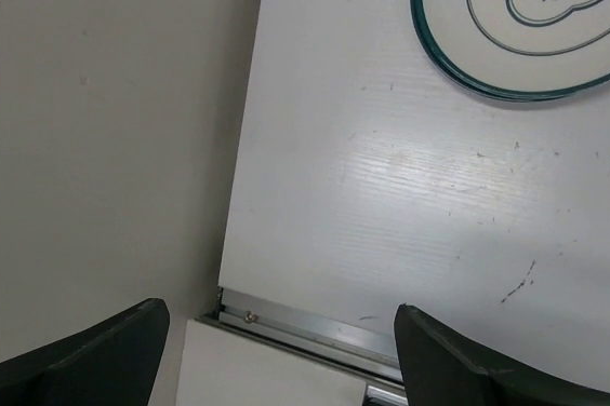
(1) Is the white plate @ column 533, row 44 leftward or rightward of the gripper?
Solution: right
